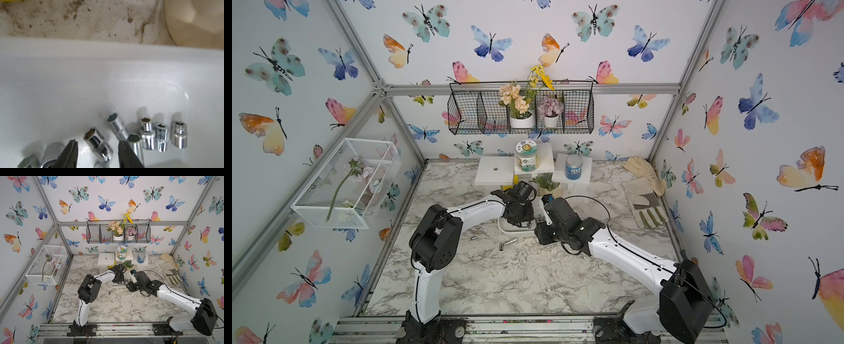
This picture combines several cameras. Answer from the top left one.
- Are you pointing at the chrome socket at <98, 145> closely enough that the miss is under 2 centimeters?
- yes
